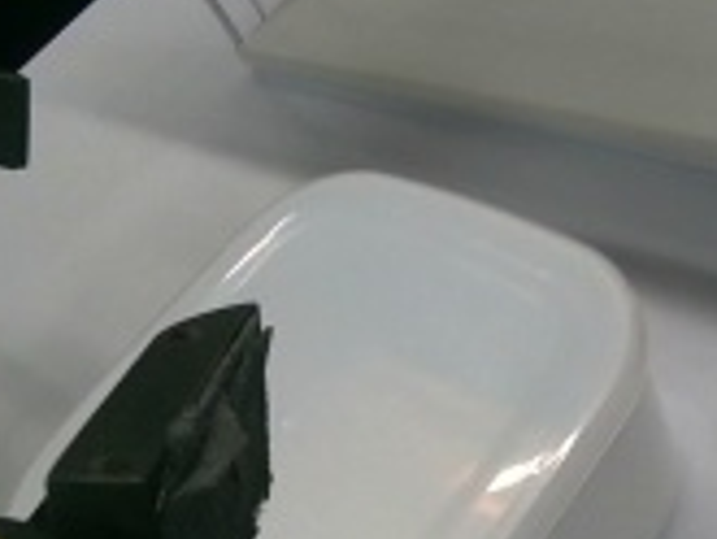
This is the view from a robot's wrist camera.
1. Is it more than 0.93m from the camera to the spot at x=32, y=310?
No.
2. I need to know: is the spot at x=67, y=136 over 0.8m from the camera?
No.
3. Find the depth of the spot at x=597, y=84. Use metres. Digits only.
0.290
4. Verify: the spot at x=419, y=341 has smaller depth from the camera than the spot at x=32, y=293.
Yes.
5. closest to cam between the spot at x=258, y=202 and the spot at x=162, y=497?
spot at x=162, y=497
